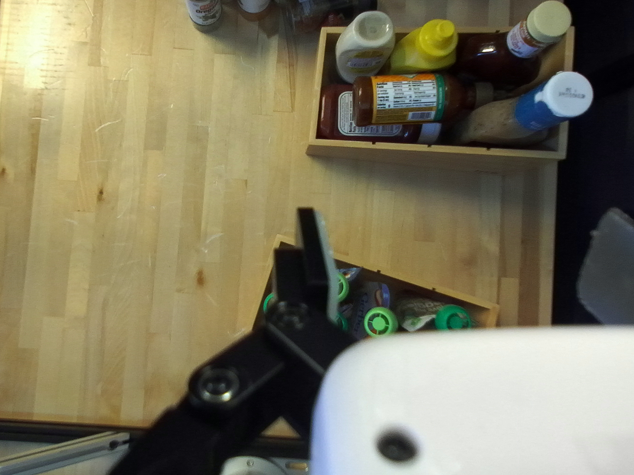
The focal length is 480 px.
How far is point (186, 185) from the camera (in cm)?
64.3
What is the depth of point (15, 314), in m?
0.634
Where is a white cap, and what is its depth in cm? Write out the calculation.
Pixel: (548, 20)
Endpoints: (533, 37), (565, 5)
Span in pixels = √((565 − 533)² + (37 − 5)²) = 45 px
Physical span ≈ 3.8 cm
Depth = focal length × physical span / span in pixels = 480 × 3.8 / 45 = 40.5 cm
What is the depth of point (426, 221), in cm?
63.8
